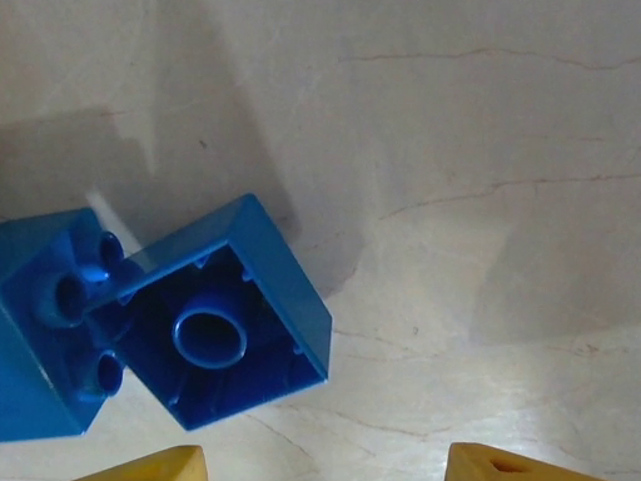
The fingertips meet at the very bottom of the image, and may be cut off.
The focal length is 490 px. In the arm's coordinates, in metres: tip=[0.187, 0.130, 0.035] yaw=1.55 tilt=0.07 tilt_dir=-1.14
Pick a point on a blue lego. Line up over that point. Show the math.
Blue lego: at (38, 310)
Going straight down, the gripper lands at: (330, 379)
Error right in the image ≈ -0.046 m
Error up in the image ≈ 0.036 m
Image right, in the arm's axes = (cos(yaw), sin(yaw)) = (cos(1.55), sin(1.55)) = (0.021, 1.000)
Image up, in the arm's axes = (-sin(yaw), cos(yaw)) = (-1.000, 0.021)
Move = error right · image right + error up · image up = -0.046 · (0.021, 1.000) + 0.036 · (-1.000, 0.021) = (-0.037, -0.045) m
New position = tip + move = (0.187, 0.130) + (-0.037, -0.045) = (0.150, 0.085) m
Length of the move = √((-0.037)² + (-0.045)²) = 0.058 m
Lined up to begin with (within 0.02 m)? 0.058 ≥ 0.02, so no
